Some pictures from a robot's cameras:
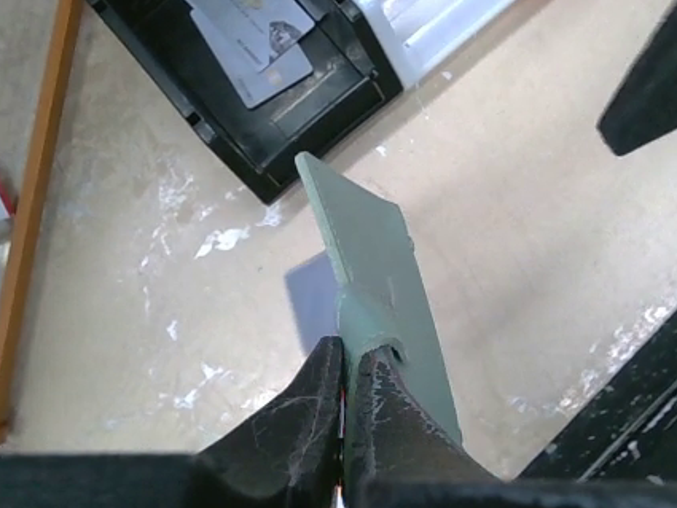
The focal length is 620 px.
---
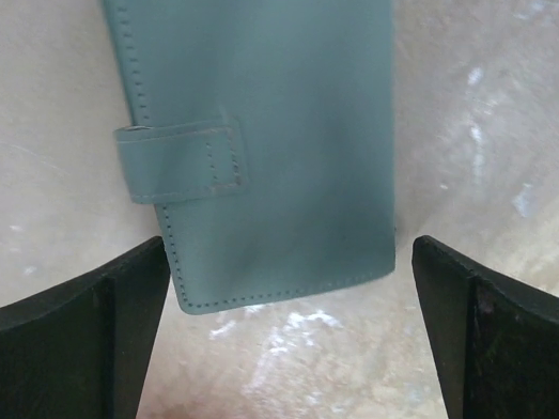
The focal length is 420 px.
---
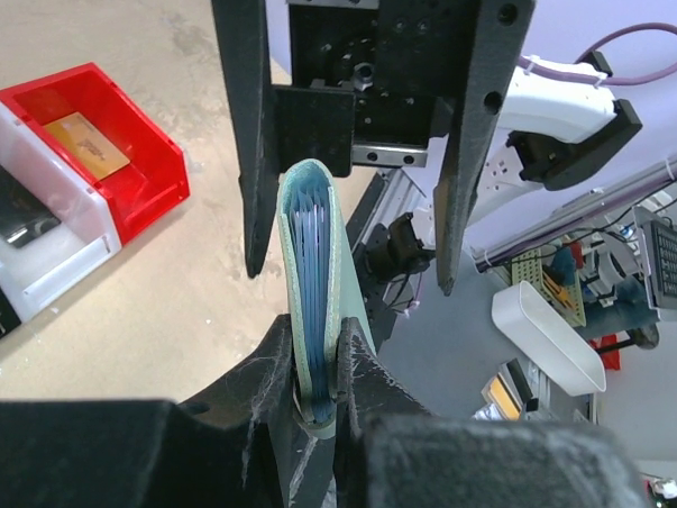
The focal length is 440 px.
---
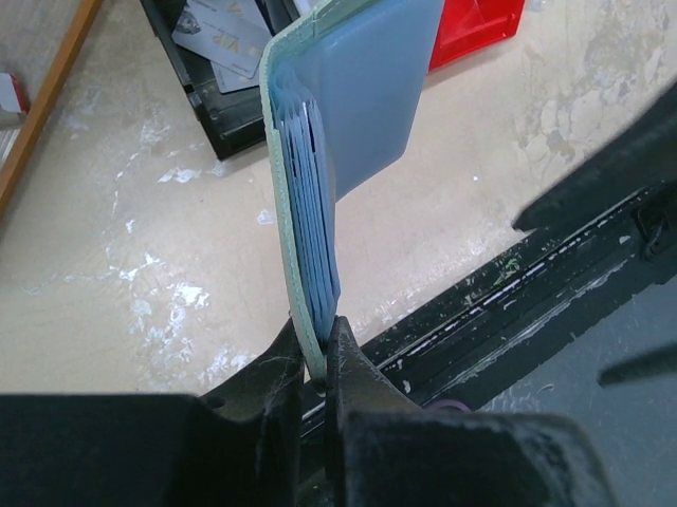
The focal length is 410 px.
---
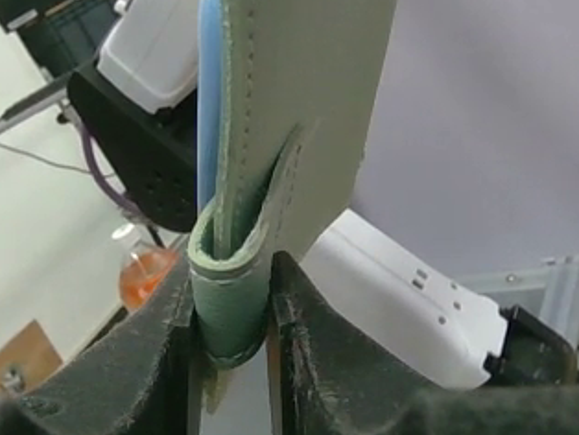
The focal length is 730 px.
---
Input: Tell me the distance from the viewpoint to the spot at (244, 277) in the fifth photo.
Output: approx. 128 millimetres
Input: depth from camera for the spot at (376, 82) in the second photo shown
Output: approx. 125 millimetres
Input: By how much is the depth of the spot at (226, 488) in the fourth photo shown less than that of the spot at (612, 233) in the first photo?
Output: 375 millimetres
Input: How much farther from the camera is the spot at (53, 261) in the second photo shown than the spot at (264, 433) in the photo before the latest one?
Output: 110 millimetres
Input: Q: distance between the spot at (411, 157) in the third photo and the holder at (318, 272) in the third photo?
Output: approx. 126 millimetres
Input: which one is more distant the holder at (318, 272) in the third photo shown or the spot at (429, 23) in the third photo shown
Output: the spot at (429, 23) in the third photo shown
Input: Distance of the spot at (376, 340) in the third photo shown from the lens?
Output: approx. 714 millimetres
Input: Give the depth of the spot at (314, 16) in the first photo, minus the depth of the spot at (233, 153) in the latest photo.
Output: 314 millimetres
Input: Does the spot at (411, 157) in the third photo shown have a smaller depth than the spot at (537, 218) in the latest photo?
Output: yes
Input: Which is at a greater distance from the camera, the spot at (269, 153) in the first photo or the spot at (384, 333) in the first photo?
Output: the spot at (269, 153) in the first photo
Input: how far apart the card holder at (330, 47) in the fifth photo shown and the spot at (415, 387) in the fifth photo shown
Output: approx. 77 millimetres
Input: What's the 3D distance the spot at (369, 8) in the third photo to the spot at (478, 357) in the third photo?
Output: approx. 801 millimetres
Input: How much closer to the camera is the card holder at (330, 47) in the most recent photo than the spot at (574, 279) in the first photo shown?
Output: 282 millimetres
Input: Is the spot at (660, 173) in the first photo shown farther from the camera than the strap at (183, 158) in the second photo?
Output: yes
